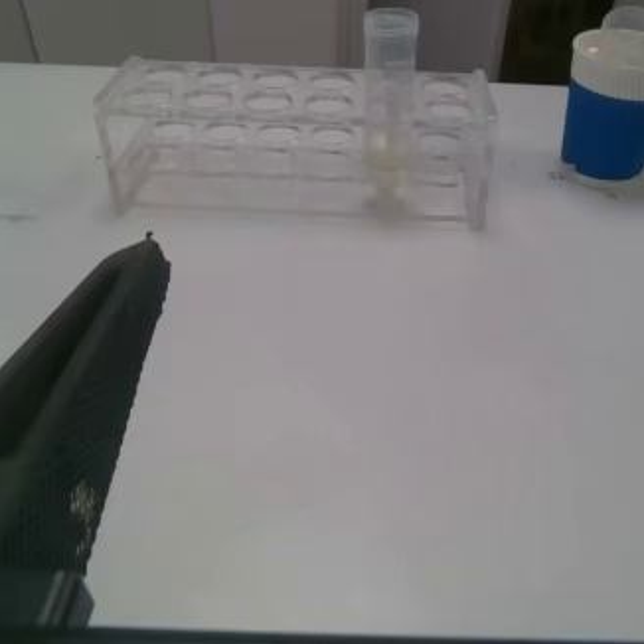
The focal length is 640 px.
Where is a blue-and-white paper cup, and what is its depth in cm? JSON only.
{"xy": [623, 93], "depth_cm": 40.8}
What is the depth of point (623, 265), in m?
0.389
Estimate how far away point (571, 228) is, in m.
0.418
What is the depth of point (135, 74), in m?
0.416
